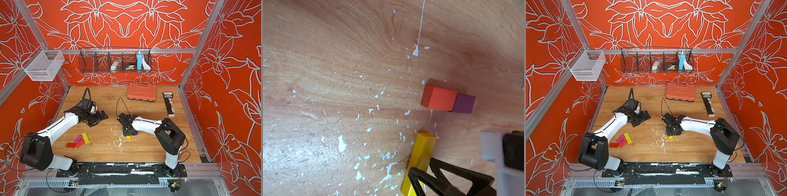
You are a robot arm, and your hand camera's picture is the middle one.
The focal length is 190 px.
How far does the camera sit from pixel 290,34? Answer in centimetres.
About 13.7cm.
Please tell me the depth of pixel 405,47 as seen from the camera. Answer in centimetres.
About 23.1cm.
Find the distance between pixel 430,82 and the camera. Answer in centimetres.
About 28.3cm.
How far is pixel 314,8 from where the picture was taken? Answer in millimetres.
About 146mm.
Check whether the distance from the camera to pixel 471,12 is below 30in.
Yes.
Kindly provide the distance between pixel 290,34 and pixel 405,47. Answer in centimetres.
About 13.4cm.
